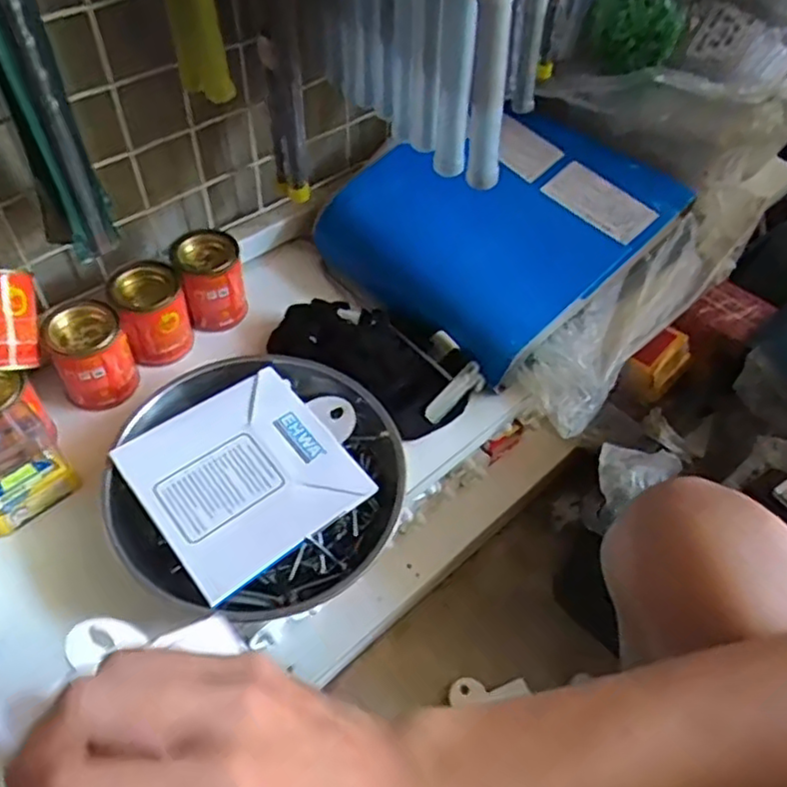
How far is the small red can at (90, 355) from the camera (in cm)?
50.4
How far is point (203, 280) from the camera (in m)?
0.537
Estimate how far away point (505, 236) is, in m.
0.579
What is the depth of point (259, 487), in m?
0.453
